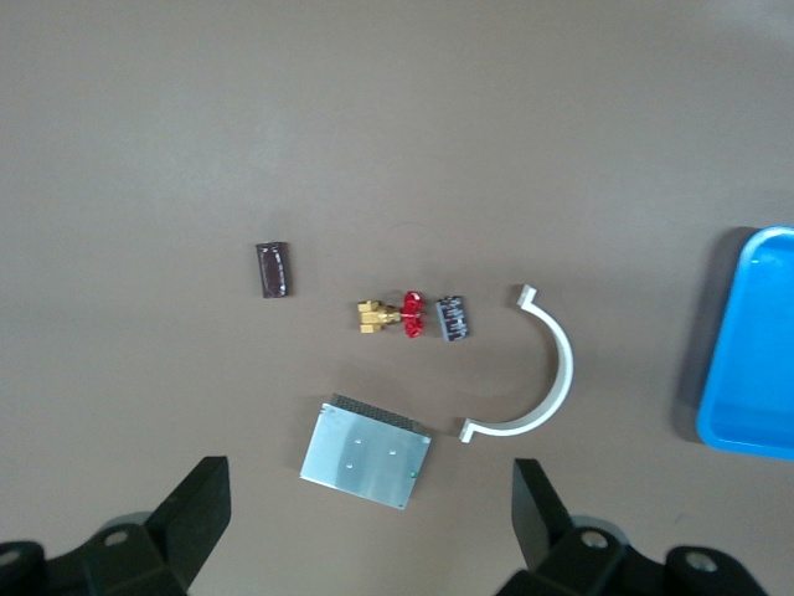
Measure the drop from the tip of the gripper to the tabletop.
Roughly 405 mm
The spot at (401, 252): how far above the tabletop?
Roughly 0 mm
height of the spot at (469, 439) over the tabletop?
Roughly 26 mm
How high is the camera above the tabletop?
Roughly 556 mm
